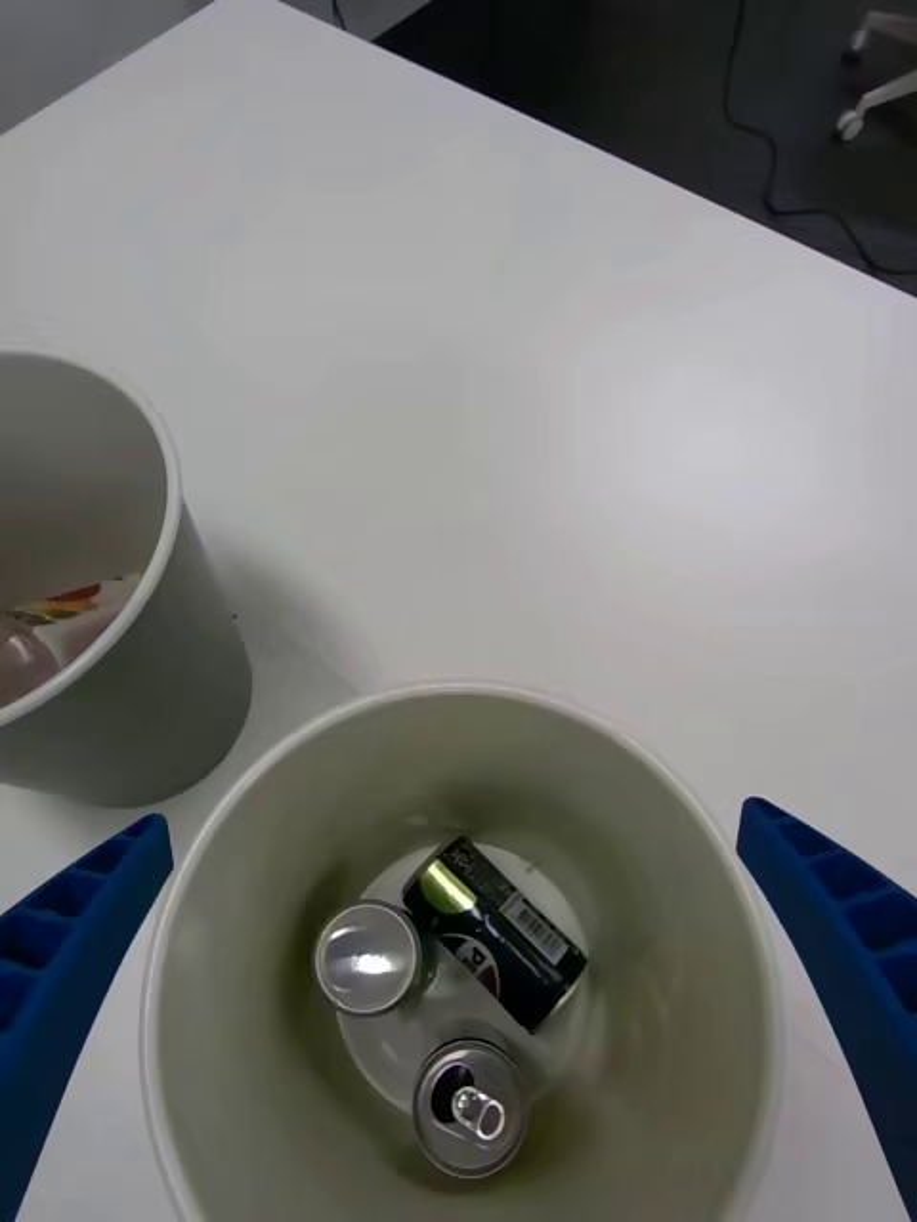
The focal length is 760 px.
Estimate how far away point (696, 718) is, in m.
0.52
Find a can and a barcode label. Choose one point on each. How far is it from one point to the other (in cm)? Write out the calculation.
Can: pixel (470, 1108), depth ≈ 33.2 cm
Barcode label: pixel (535, 928), depth ≈ 41.9 cm
Offset across the image ≈ 5.9 cm
Depth offset = 41.9 − 33.2 = 8.7 cm
Total distance = √(offset across the image² + depth offset²) = √(5.9² + 8.7²) = 10.5 cm
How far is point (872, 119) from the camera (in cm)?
219.4
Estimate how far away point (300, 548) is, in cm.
58.3
